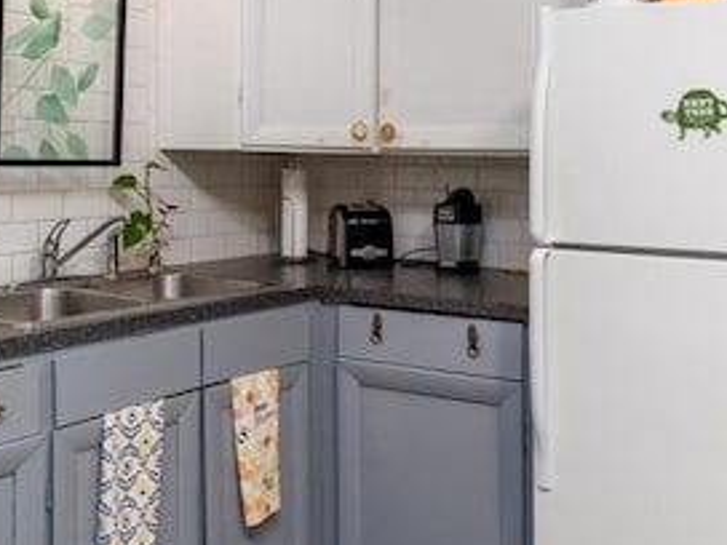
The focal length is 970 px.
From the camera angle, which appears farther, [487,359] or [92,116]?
[92,116]

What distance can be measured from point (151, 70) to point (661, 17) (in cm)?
163

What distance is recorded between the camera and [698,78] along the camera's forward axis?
1759 mm

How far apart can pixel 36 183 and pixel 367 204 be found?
1001mm

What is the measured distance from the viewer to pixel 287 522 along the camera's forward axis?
8.23 ft

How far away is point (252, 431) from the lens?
2.34 meters

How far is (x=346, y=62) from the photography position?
2.80m

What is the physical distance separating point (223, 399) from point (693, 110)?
4.03ft

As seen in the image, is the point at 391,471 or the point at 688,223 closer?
the point at 688,223

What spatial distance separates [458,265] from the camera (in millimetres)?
2877

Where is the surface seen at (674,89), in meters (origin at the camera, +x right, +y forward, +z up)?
(0.60, 1.79, 0.35)

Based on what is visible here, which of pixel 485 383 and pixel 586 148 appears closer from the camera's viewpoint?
pixel 586 148

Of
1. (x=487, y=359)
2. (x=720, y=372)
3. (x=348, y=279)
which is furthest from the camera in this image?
(x=348, y=279)

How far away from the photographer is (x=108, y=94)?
2725 millimetres

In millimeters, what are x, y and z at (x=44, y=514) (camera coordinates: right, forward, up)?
(-600, 1939, -451)

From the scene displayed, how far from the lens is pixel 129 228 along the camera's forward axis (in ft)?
8.84

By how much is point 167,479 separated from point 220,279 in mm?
678

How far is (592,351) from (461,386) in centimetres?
44

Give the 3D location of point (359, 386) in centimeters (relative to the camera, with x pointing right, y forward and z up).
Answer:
(-1, 251, -28)

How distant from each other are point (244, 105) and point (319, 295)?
2.05 ft

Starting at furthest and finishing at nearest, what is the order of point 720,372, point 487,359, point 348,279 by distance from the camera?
1. point 348,279
2. point 487,359
3. point 720,372

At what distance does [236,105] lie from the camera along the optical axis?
2758mm

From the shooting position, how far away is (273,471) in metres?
2.41
